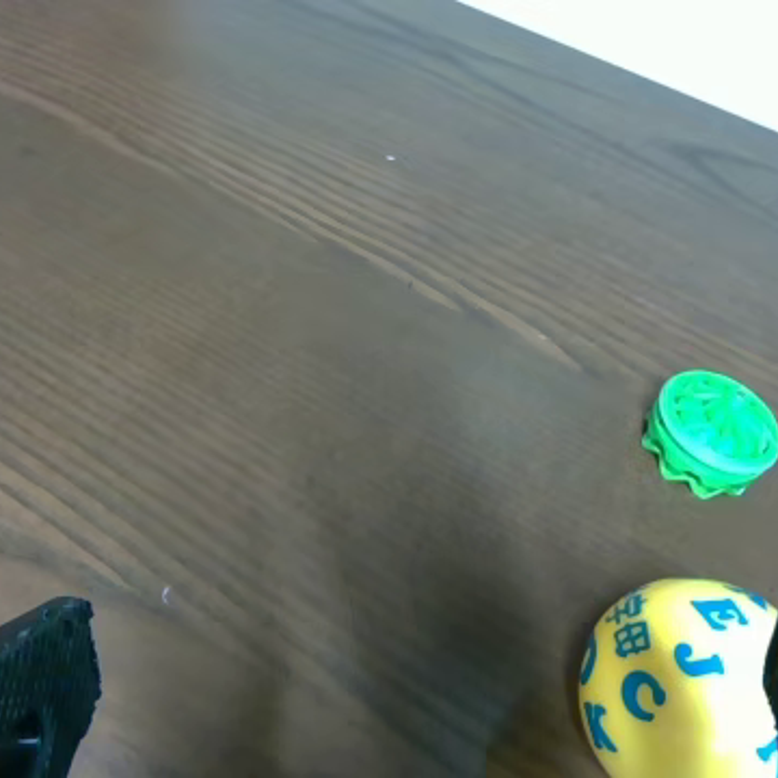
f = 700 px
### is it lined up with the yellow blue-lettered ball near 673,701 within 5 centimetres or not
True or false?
False.

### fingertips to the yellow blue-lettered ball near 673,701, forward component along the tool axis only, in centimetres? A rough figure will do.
~5 centimetres.

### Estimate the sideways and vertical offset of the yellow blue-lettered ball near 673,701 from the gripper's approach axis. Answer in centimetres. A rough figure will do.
6 centimetres to the right, then 7 centimetres down.

